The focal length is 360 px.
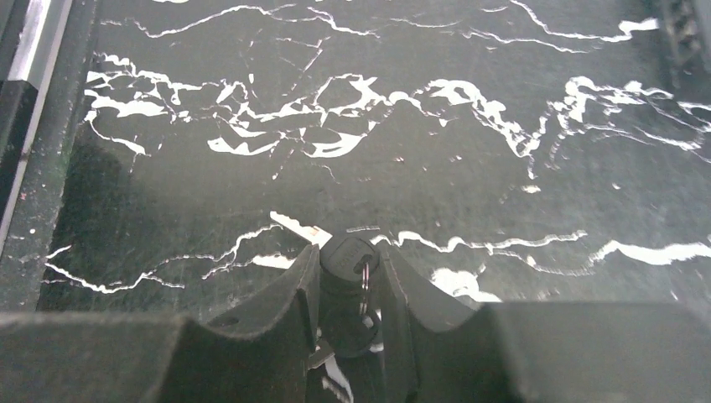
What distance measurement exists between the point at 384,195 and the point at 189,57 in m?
0.138

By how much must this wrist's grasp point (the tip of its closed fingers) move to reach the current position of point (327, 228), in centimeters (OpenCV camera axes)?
(-0.6, -0.7, 2.2)

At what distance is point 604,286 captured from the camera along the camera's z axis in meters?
0.165

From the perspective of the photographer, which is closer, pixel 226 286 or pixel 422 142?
pixel 226 286

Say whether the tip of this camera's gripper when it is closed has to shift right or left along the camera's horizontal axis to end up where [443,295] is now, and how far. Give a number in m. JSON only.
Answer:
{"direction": "right", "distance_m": 0.030}

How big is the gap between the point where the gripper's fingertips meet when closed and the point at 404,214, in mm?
42

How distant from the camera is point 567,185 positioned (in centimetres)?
18.3

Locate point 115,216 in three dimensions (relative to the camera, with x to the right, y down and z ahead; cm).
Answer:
(-11.5, 0.5, 17.2)

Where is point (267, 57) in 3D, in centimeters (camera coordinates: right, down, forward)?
(-5.1, -8.5, 20.8)

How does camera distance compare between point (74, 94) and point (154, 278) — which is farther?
point (74, 94)

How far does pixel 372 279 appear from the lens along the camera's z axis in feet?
0.467

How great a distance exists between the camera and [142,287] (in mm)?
160

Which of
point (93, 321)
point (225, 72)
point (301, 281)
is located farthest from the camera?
point (225, 72)

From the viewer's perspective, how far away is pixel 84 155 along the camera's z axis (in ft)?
0.601

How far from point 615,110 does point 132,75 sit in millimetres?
271

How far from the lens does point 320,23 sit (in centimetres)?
21.9

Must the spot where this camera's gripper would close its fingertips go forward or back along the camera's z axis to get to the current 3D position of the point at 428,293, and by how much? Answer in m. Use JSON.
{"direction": "back", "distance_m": 0.059}

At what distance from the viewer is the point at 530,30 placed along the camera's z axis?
0.220 m

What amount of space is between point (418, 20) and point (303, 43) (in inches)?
2.82

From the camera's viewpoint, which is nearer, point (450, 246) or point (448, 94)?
point (450, 246)

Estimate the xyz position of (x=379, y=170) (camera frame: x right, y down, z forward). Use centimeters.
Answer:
(1.2, -1.8, 18.3)

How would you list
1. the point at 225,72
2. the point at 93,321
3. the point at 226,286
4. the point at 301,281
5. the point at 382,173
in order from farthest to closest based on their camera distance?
the point at 225,72, the point at 382,173, the point at 226,286, the point at 301,281, the point at 93,321

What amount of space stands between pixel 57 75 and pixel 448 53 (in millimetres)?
225

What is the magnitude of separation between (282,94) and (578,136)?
6.36 inches

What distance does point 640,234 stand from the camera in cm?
17.4

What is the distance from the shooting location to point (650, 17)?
22.6 cm

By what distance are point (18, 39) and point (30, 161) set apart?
0.080 meters
